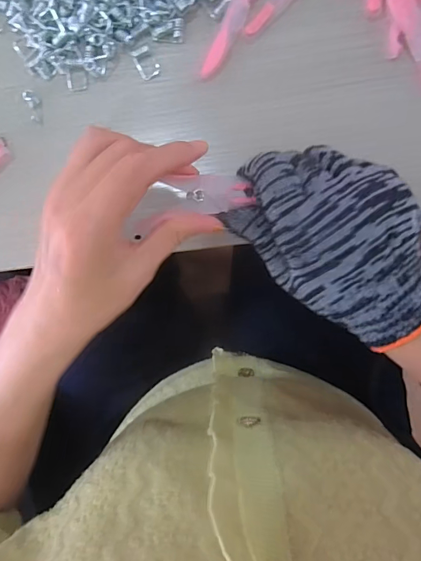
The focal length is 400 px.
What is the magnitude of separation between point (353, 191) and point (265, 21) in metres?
0.150

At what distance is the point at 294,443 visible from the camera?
0.256m

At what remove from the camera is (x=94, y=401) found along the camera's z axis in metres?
0.488

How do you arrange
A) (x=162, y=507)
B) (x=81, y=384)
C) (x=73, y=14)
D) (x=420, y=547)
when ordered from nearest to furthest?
(x=420, y=547) < (x=162, y=507) < (x=73, y=14) < (x=81, y=384)

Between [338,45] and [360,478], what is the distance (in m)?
0.279

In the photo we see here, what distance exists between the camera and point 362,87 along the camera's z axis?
0.286 metres

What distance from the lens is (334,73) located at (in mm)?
287

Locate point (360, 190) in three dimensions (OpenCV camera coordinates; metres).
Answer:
(0.080, -0.049, 0.219)

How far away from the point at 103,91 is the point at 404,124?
0.217 metres

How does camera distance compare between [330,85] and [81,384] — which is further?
[81,384]

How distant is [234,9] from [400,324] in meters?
0.233

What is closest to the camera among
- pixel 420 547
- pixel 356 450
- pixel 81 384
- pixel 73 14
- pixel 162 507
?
pixel 420 547

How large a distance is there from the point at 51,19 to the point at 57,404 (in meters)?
0.399

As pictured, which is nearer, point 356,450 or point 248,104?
point 356,450

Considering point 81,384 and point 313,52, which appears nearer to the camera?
point 313,52

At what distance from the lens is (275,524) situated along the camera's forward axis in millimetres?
206

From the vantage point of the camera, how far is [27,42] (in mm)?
279

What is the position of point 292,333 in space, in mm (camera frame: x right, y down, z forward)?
(88, 57, 449)

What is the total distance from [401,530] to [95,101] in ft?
1.042

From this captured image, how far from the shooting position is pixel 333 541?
7.64 inches

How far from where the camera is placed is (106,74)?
0.936 ft

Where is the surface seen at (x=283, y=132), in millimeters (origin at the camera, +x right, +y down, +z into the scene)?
(54, -111, 299)

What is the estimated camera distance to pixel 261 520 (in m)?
0.206
